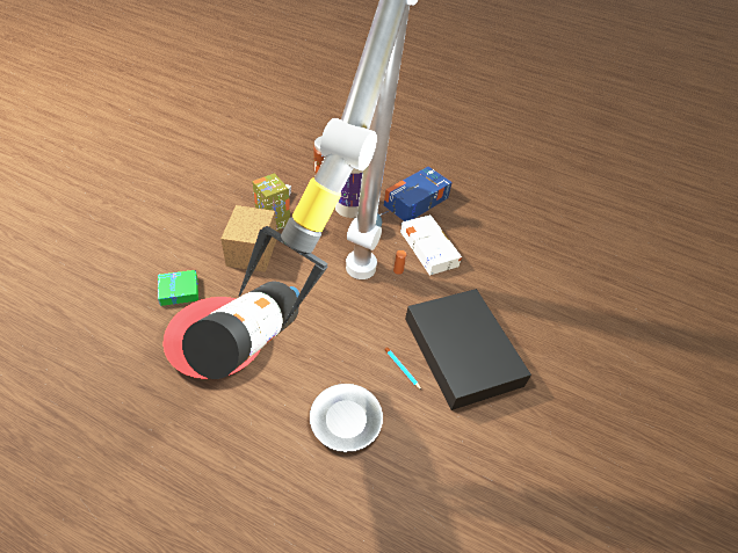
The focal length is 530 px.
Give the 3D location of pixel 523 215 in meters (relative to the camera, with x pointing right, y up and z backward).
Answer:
(0.455, 0.181, -1.543)

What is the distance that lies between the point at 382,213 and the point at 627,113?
114.0 centimetres

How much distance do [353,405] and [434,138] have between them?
102.7 cm

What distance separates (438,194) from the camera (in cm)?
150.4

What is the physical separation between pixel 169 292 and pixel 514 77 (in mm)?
1596

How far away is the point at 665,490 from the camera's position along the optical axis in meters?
1.030

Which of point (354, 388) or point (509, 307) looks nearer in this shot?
point (354, 388)

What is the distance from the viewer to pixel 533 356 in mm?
1215

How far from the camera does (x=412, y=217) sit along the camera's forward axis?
1.481 meters

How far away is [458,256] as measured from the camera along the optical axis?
135.4cm

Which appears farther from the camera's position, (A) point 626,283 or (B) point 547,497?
(A) point 626,283

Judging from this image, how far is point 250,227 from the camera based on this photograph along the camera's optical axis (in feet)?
4.193

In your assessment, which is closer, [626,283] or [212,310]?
[212,310]

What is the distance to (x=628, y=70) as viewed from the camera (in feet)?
7.260

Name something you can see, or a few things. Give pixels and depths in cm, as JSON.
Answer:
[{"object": "plate", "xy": [346, 417], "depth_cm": 107.4}, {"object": "bottle", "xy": [238, 329], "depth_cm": 74.0}, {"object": "box", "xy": [273, 198], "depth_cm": 133.1}]

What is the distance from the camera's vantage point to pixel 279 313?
862mm

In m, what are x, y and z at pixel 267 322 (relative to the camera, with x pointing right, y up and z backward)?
(-0.158, -0.072, -0.818)

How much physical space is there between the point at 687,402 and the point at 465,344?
0.510 meters
